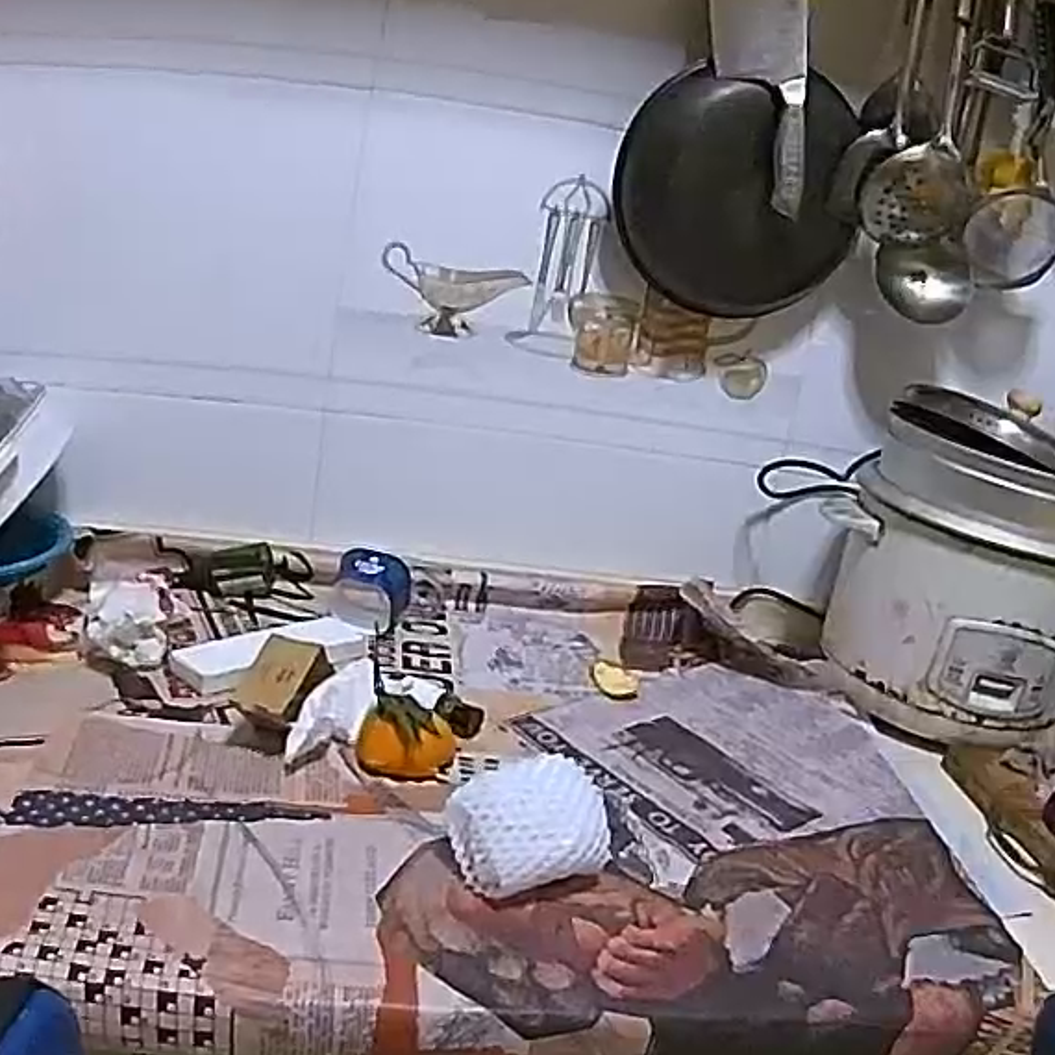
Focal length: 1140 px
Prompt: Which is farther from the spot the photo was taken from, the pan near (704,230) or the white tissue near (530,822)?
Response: The pan

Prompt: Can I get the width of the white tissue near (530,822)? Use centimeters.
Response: 9.4cm

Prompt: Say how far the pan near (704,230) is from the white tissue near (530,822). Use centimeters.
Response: 53.0cm

